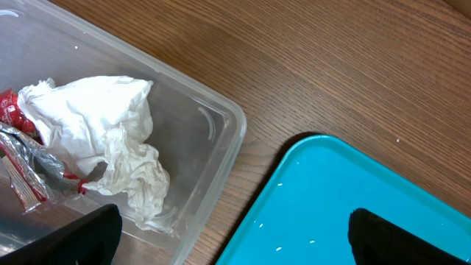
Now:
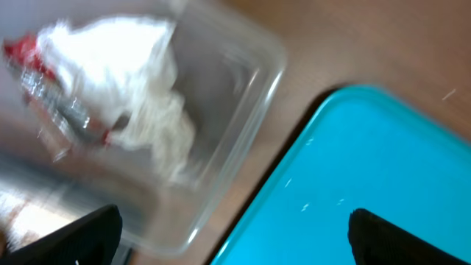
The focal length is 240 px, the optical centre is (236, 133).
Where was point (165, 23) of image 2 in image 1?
[142, 81]
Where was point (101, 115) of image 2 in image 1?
[77, 167]
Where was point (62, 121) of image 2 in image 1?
[36, 174]
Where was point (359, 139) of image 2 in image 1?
[324, 181]
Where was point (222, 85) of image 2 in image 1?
[196, 134]
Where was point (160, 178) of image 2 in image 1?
[135, 224]
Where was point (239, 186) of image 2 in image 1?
[214, 230]
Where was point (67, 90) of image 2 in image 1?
[44, 142]
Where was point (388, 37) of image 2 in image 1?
[342, 90]
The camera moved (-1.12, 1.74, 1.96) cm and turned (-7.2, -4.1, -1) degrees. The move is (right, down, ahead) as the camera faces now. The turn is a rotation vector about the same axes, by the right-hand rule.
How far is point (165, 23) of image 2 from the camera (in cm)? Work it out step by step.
Same point in image 1: (142, 81)
Lens distortion: small
With the camera's turn undone = (142, 81) rotated by (7.2, 4.1, 1) degrees = (160, 49)
Shift in y = 49 - 23 = 26 px
Pixels from centre = 49 - 133 = -84 px
Depth = (focal length · move down - pixels from centre · move ahead) / shift = (240 · 1.74 - (-84) · 1.96) / 26 = (417.6 - (-164.64)) / 26 = 582.24 / 26 = 22.4 cm
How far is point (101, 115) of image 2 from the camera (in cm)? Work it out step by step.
Same point in image 1: (77, 167)
Lens distortion: small
With the camera's turn undone = (77, 167) rotated by (7.2, 4.1, 1) degrees = (102, 133)
Shift in y = 133 - 115 = 18 px
Pixels from centre = 133 - 133 = 0 px
Depth = (focal length · move down - pixels from centre · move ahead) / shift = (240 · 1.74 - 0 · 1.96) / 18 = (417.6 - 0) / 18 = 417.6 / 18 = 23.2 cm
